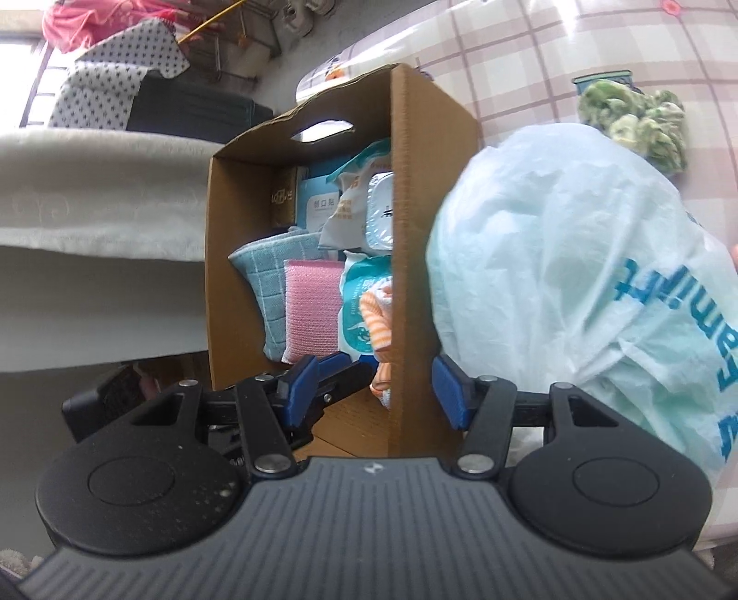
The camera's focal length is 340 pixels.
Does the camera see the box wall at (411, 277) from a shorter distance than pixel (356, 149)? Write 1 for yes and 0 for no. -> 1
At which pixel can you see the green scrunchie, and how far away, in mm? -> (637, 120), 155 millimetres
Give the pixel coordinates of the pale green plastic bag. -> (577, 277)
